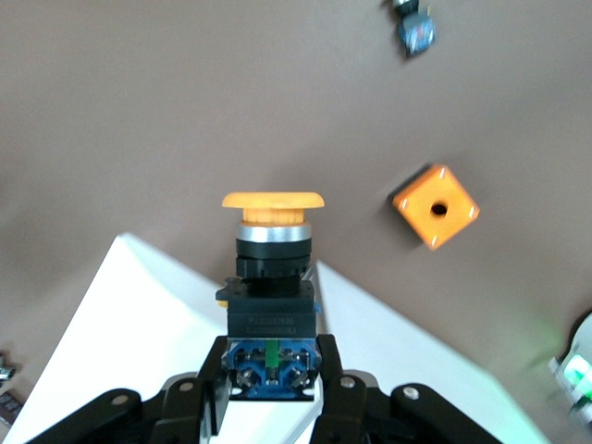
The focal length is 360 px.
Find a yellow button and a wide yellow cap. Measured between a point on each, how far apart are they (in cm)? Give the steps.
Yellow button: pixel (435, 203), depth ≈ 44.8 cm
Wide yellow cap: pixel (264, 208), depth ≈ 13.9 cm
Gap across the image ≈ 18.6 cm
Depth gap = 44.8 - 13.9 = 30.9 cm
Total distance = sqrt(gap across the image^2 + depth gap^2) = sqrt(18.6^2 + 30.9^2) = 36.1 cm
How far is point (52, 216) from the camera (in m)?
0.522
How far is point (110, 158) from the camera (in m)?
0.499
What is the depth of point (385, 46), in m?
0.458
